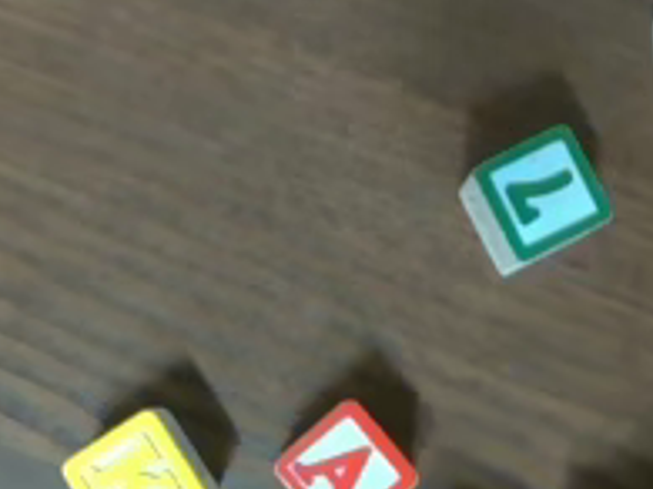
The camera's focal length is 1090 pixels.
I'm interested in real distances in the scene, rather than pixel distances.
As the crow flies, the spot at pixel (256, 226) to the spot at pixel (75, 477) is four inches.
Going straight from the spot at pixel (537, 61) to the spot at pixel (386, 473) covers five inches.
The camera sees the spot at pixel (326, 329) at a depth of thirteen inches.
